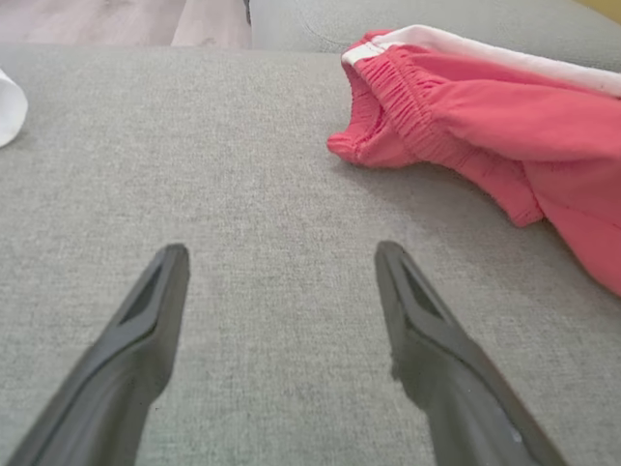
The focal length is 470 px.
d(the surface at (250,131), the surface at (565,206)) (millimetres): 157
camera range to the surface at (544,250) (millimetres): 210
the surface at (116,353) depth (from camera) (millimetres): 74
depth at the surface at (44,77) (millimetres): 300
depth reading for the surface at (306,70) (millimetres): 351
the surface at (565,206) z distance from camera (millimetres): 191
